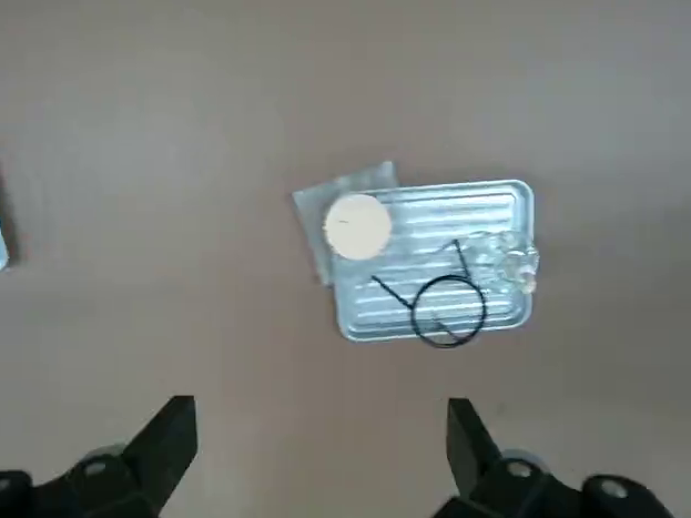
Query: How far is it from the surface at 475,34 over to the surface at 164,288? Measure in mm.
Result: That's roughly 500 millimetres.
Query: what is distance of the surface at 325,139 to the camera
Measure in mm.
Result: Close to 531 millimetres.
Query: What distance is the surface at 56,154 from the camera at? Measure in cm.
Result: About 52.5 centimetres.
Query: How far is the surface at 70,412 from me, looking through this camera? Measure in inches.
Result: I'd estimate 23.6 inches.
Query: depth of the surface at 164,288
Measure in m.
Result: 0.565 metres or so.
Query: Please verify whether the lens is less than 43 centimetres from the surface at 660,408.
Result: No
